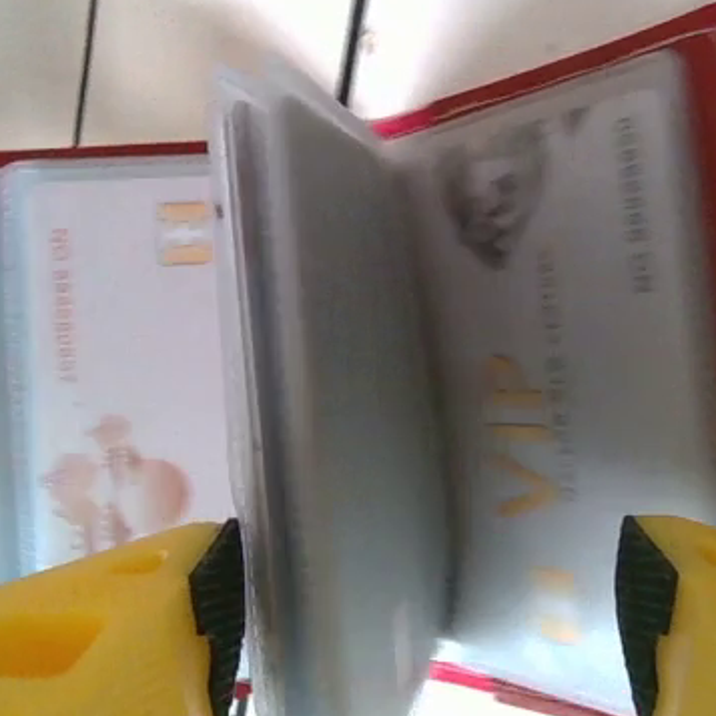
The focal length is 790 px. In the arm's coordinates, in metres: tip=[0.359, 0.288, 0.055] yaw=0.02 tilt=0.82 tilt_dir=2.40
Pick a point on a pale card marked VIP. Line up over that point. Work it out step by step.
Pale card marked VIP: pixel (574, 341)
Where the gripper would land: (573, 503)
Gap right in the picture ≈ 0.001 m
Gap up in the picture ≈ 0.024 m
Picture right, in the arm's axes = (cos(yaw), sin(yaw)) = (cos(0.02), sin(0.02)) = (1.000, 0.020)
Picture up, in the arm's axes = (-sin(yaw), cos(yaw)) = (-0.020, 1.000)
Move = gap right * picture right + gap up * picture up = 0.001 * (1.000, 0.020) + 0.024 * (-0.020, 1.000) = (0.001, 0.024) m
New position = tip + move = (0.359, 0.288) + (0.001, 0.024) = (0.360, 0.312) m
Length of the move = sqrt(0.001^2 + 0.024^2) = 0.024 m
Lined up before moving (within 0.02 m)? 0.024 >= 0.02, so no
